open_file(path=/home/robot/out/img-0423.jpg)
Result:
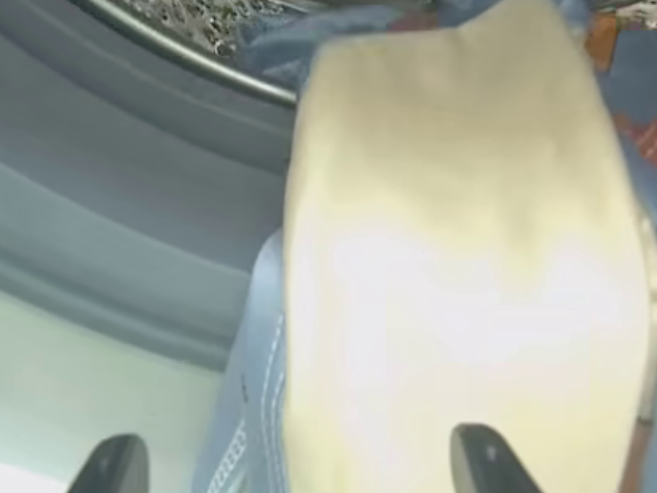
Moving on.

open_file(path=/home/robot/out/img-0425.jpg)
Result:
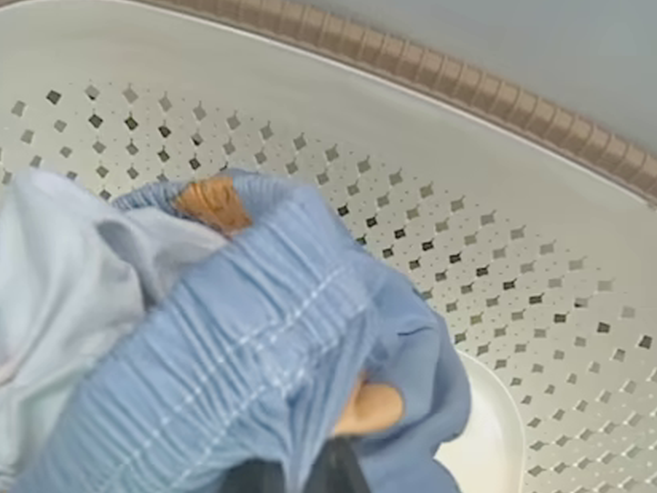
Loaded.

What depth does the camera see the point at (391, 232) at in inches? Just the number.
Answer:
12.0
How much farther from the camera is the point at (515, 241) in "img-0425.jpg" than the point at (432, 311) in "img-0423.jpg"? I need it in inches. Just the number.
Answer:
5.9
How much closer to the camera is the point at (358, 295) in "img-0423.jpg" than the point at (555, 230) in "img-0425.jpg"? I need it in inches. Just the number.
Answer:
5.3
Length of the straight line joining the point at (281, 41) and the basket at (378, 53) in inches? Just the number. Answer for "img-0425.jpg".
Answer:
1.2
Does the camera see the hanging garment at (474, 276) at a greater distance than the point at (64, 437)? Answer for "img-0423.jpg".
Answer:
No
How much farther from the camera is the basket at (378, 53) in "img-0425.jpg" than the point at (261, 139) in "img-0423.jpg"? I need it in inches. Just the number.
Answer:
2.6
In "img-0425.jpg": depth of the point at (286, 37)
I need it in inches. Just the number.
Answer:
9.6
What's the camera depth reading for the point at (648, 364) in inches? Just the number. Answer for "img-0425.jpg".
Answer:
10.4
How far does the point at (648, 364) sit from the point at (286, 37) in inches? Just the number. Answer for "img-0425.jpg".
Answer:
6.3
